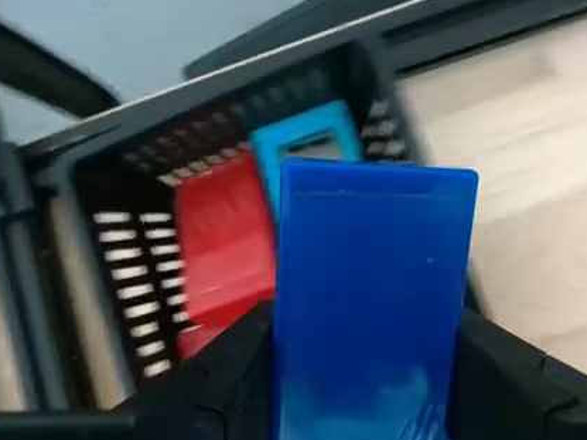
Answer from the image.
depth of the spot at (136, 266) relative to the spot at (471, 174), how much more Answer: 8.4 cm
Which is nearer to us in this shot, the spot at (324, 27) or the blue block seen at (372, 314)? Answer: The blue block seen at (372, 314)
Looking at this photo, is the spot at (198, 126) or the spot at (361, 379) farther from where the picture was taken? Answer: The spot at (198, 126)
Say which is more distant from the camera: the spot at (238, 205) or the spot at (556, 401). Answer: The spot at (238, 205)
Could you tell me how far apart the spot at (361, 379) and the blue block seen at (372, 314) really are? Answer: 1.2 cm
